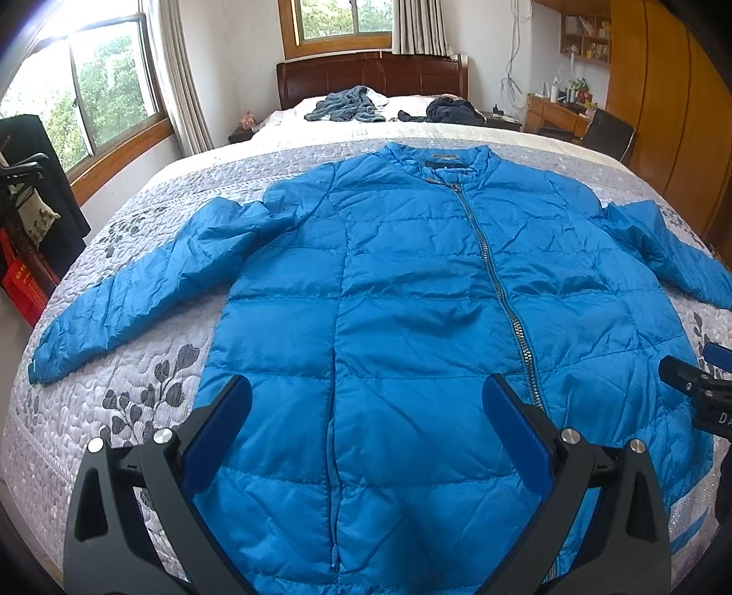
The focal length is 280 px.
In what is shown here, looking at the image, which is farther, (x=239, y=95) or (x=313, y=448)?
(x=239, y=95)

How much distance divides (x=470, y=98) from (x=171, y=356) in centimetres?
305.5

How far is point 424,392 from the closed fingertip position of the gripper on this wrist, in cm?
4.3

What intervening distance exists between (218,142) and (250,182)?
2.351 metres

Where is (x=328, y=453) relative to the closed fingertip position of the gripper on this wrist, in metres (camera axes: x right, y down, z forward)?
(-0.021, 0.045, 0.005)

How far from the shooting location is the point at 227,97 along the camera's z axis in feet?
6.494

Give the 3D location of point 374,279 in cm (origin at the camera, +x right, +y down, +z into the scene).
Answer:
(0.5, -1.9, 21.3)

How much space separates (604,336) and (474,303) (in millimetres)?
112

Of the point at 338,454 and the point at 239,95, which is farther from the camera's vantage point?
the point at 239,95

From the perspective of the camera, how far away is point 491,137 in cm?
50.3

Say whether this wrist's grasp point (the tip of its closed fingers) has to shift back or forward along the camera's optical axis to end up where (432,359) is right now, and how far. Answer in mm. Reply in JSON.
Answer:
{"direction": "forward", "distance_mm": 38}

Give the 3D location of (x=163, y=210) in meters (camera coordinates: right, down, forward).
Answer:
(-0.375, -0.173, 0.398)

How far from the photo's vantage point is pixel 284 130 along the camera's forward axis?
5.557ft

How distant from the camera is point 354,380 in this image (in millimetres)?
162

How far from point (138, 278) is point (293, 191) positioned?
22.5cm

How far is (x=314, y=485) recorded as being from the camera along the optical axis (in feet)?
0.410

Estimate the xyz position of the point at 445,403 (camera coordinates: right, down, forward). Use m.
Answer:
(0.044, 0.056, 0.149)

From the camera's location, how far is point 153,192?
0.475 metres

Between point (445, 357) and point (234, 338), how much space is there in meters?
0.145

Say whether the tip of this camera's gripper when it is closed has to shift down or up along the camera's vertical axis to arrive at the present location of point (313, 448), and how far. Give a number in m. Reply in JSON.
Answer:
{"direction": "down", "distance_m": 0.043}

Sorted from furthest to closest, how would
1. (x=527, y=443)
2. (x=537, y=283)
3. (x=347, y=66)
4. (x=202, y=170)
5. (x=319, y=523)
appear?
1. (x=347, y=66)
2. (x=202, y=170)
3. (x=537, y=283)
4. (x=319, y=523)
5. (x=527, y=443)

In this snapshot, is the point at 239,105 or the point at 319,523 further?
the point at 239,105

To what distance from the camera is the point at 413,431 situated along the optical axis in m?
0.140

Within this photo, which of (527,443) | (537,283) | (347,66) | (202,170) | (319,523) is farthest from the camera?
(347,66)

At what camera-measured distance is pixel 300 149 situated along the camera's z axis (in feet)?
1.640

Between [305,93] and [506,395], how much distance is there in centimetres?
294.4

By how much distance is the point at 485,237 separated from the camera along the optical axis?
256 millimetres
